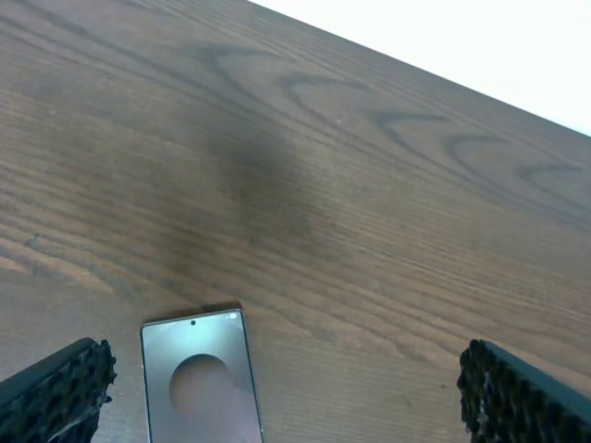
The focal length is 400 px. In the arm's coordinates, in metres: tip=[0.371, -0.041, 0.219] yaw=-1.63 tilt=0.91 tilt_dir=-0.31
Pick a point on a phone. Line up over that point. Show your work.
Phone: at (203, 410)
Spot straight below the gripper: (191, 386)
Gap right in the image ≈ 0.011 m
Gap up in the image ≈ -0.016 m
Image right, in the arm's axes = (cos(yaw), sin(yaw)) = (cos(-1.63), sin(-1.63)) = (-0.059, -0.998)
Image up, in the arm's axes = (-sin(yaw), cos(yaw)) = (0.998, -0.059)
Move = gap right · image right + gap up · image up = 0.011 · (-0.059, -0.998) + (-0.016) · (0.998, -0.059) = (-0.017, -0.010) m
Goal = tip + move = (0.371, -0.041) + (-0.017, -0.010) = (0.354, -0.051) m
Distance to move = √((-0.017)² + (-0.010)²) = 0.01972 m
Lined up already (within 0.02 m)? 0.01972 < 0.02, so yes
